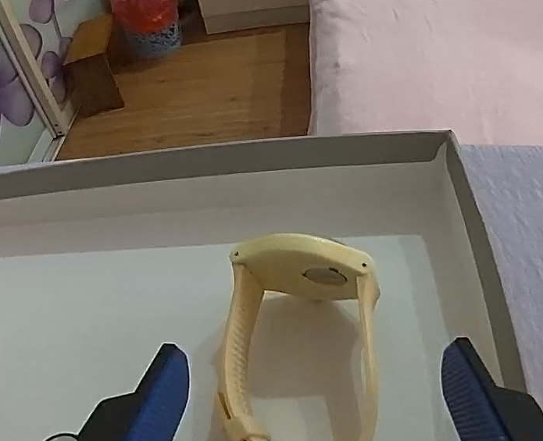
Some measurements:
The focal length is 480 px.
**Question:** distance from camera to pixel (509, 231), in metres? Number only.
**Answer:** 0.181

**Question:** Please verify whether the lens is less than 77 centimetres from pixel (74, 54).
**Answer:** No.

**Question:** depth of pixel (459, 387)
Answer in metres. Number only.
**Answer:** 0.100

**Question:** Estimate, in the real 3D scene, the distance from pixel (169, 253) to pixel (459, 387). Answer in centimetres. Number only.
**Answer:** 13.3

